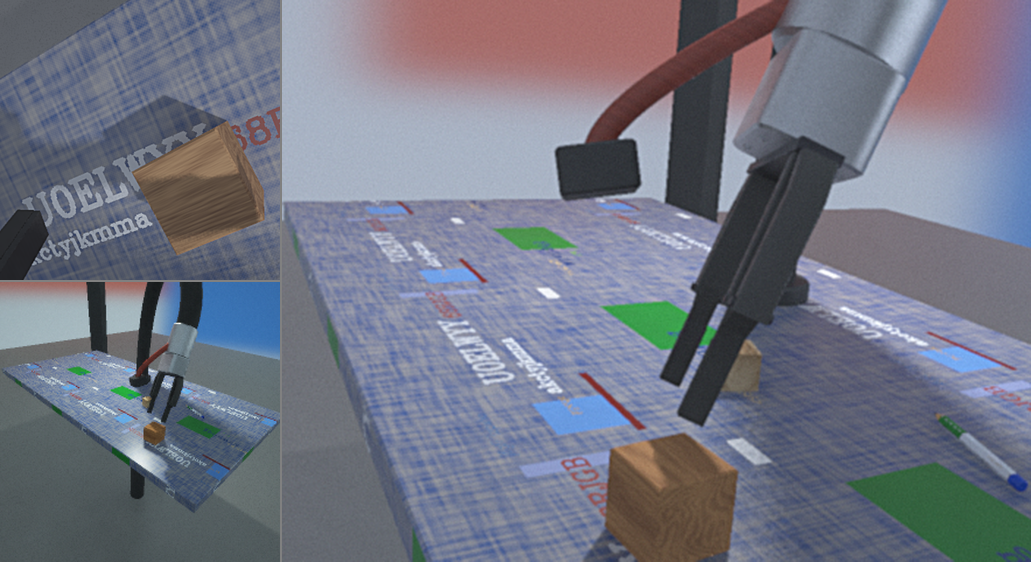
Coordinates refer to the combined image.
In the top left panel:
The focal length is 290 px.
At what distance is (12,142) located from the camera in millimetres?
226

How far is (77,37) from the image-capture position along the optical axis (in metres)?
0.193

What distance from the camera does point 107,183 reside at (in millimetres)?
199

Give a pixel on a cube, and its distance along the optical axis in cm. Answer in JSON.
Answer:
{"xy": [202, 189], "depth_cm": 12.5}

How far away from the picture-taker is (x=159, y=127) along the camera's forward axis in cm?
17.8

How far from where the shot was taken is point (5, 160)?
0.756 ft

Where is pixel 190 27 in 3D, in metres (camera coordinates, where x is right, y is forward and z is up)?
(0.030, 0.163, 0.064)

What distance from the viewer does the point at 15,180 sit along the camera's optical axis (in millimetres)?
230

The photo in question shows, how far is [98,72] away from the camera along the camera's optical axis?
7.49 inches

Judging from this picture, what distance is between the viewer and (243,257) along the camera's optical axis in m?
0.167
